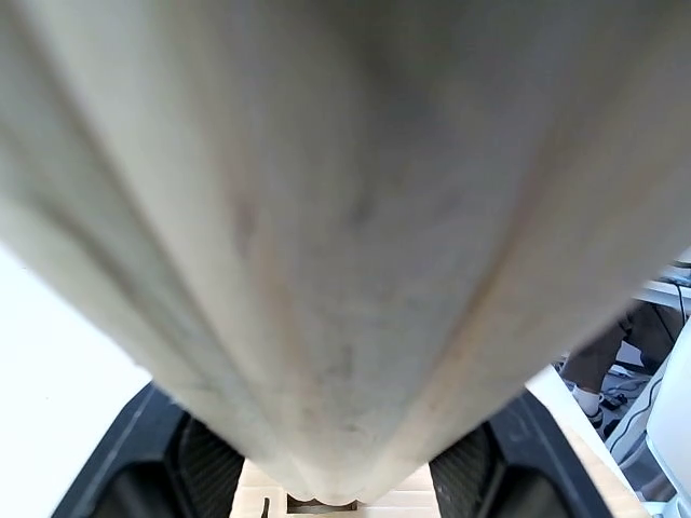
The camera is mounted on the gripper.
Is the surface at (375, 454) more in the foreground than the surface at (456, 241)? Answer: nope
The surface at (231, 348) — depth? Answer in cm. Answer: 5.0 cm
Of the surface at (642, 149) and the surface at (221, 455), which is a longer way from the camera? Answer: the surface at (221, 455)
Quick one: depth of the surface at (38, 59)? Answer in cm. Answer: 3.3 cm
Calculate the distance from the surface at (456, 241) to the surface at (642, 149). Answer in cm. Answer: 2.2 cm
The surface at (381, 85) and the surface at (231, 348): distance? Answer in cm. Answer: 4.0 cm
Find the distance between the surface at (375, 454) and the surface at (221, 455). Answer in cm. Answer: 3.1 cm
